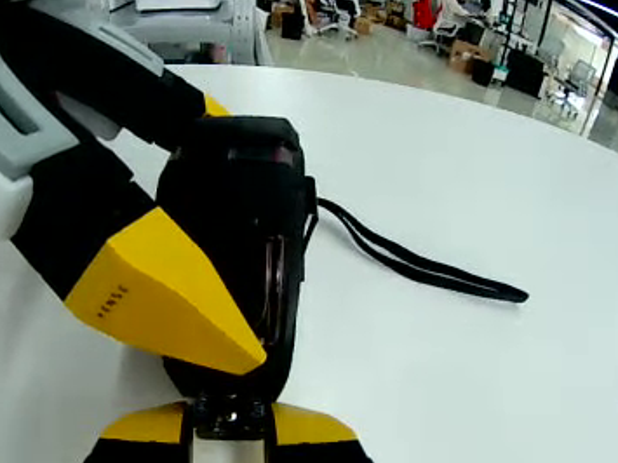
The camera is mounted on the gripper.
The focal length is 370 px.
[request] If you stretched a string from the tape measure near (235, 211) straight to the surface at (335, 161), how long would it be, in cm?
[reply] Close to 18.5 cm.
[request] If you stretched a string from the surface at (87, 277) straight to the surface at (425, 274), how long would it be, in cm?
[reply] Close to 17.4 cm.
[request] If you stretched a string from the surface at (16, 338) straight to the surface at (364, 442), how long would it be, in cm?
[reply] Close to 15.5 cm.
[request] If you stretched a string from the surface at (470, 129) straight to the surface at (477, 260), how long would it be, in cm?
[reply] Close to 23.6 cm.
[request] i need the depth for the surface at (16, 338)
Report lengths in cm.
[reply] Depth: 12.0 cm.
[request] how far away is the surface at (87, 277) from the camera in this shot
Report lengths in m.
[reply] 0.066 m from the camera.
